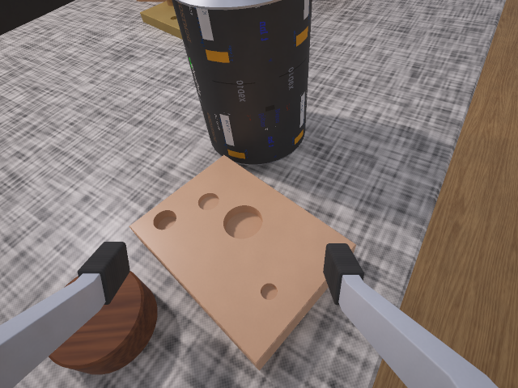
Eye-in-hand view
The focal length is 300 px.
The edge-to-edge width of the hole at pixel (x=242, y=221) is 2 centimetres.
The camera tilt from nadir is 38 degrees.
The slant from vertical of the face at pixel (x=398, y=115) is 90 degrees.
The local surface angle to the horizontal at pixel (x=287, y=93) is 90 degrees.
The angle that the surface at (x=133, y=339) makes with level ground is 89 degrees.
